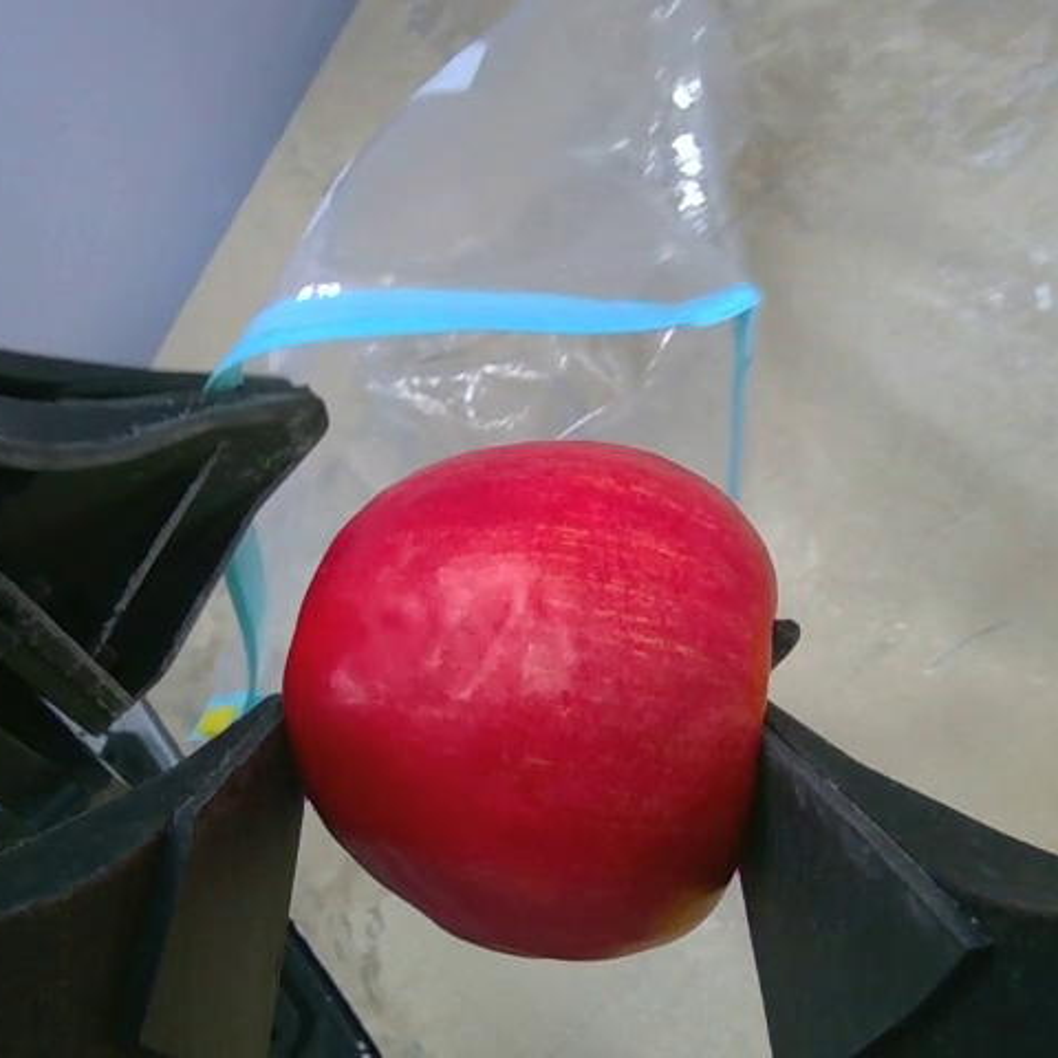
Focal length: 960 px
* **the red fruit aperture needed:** 6.2 centimetres
